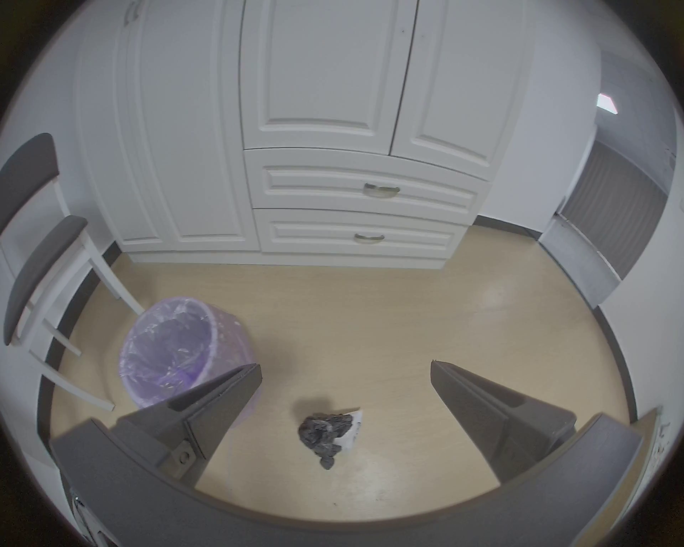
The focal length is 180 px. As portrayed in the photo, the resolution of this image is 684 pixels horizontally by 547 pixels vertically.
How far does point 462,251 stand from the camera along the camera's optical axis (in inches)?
38.36

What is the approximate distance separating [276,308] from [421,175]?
0.631 meters

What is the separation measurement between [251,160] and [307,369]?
1.975 feet

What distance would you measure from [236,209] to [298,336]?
1.493ft

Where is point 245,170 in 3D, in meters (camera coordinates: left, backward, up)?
(0.275, -0.453, 0.298)

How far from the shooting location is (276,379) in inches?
17.63

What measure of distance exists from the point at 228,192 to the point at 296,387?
1.984 feet

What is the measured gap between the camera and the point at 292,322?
1.889 ft

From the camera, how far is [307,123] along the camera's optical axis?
0.382 meters

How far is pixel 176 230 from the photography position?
0.558 metres

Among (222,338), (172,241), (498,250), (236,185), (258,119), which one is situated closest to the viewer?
(222,338)

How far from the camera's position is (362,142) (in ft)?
1.393

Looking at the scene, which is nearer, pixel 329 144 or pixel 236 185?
pixel 329 144

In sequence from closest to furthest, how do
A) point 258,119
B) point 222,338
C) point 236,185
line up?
point 222,338, point 258,119, point 236,185

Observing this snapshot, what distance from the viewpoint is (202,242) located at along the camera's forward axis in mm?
615

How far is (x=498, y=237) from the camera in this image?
1214mm

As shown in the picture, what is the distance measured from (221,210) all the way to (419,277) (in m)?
0.818

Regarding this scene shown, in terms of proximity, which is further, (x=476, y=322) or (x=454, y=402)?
(x=476, y=322)

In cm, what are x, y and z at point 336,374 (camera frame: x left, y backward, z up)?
(1.3, -47.6, -27.8)

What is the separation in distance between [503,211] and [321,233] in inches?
61.03

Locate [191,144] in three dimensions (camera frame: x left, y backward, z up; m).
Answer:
(0.426, -0.364, 0.368)

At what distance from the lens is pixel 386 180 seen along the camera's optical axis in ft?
1.643

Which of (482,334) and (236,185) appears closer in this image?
(236,185)
